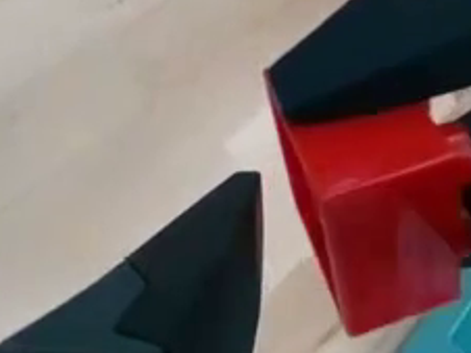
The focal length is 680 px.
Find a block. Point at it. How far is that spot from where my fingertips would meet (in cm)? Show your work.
Where the fingertips would meet: at (361, 215), depth ≈ 10.9 cm
Block: at (378, 214), depth ≈ 10.0 cm
Forward = object depth − fingertip depth = 10.0 − 10.9 = -0.9 cm
Right of the fingertips ≈ 0.2 cm
Down from the fingertips ≈ -0.2 cm
Straight-line distance = √(forward² + right² + down²) = √((-0.9)² + 0.2² + (-0.2)²) = 0.9 cm
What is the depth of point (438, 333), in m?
0.439
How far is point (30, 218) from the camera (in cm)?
36.4
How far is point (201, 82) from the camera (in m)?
0.432
